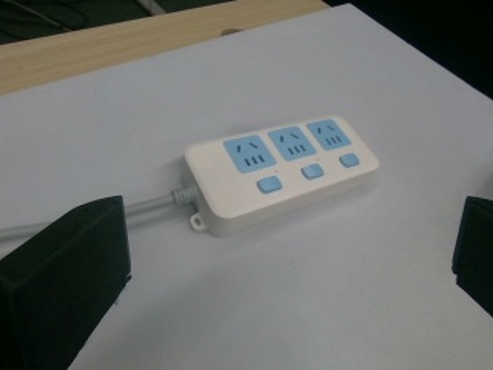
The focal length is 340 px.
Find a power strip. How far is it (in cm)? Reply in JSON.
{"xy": [281, 173], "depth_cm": 26.4}
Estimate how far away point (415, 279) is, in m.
0.27
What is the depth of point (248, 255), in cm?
24.7
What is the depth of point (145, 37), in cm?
40.7
